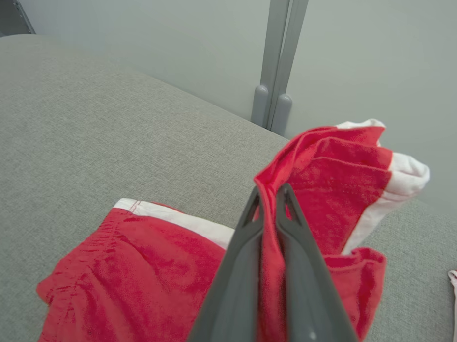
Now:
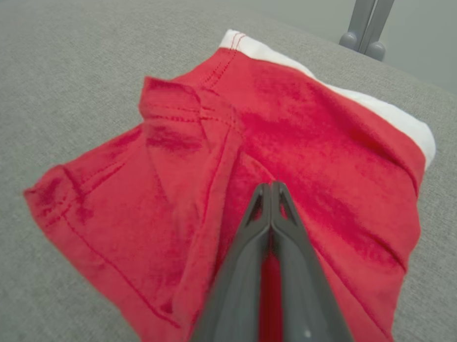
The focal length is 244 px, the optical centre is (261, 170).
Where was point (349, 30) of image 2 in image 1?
[261, 83]
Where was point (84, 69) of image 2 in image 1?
out of view
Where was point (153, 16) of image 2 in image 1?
[63, 105]
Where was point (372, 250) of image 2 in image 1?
hidden
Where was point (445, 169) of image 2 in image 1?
hidden
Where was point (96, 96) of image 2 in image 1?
[9, 204]
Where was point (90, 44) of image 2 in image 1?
[0, 143]
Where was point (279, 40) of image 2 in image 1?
[181, 127]
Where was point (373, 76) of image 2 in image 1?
[255, 157]
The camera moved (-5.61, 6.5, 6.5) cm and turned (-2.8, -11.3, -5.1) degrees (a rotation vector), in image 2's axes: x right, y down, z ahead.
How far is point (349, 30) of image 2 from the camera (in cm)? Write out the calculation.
In image 1: (261, 83)
Lens distortion: small
With the camera's turn undone = (261, 83) rotated by (2.8, 11.3, 5.1) degrees = (319, 70)
Parallax in y = 70 - 30 = 40 px
Pixels from centre = 70 - 170 = -100 px
Depth = (focal length * move down - pixels from centre * move ahead) / parallax = (244 * 6.5 - (-100) * 6.5) / 40 = (1586 - (-650)) / 40 = 2236 / 40 = 55.9 cm
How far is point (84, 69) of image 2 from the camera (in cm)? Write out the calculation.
In image 1: out of view, so can't triangulate
Estimated depth: about 22.7 cm
